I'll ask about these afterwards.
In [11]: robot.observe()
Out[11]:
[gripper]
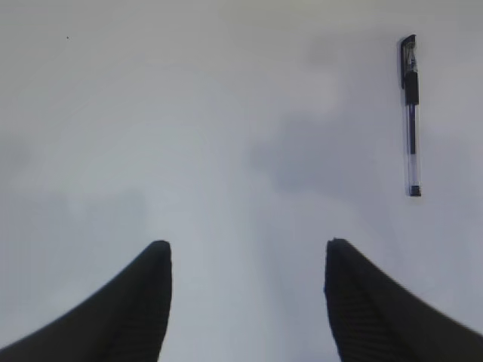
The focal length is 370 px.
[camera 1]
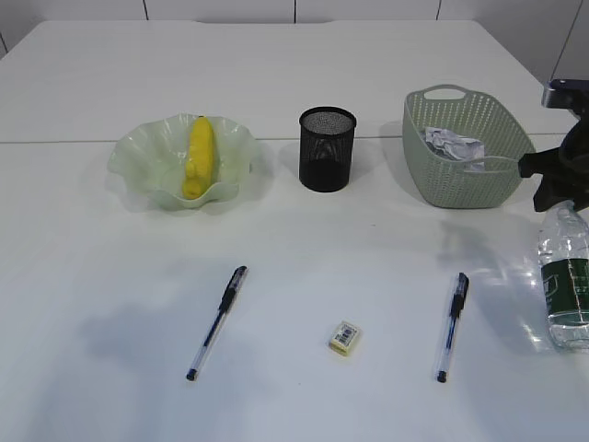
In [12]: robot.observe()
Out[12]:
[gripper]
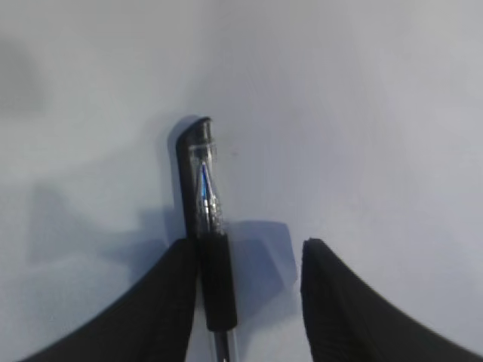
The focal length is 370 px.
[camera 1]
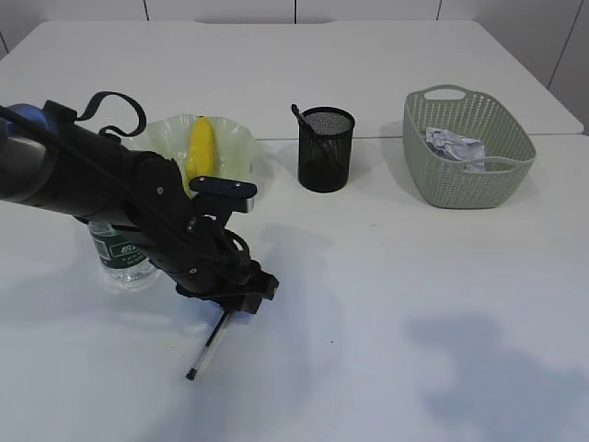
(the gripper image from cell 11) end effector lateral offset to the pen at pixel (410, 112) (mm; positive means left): -146
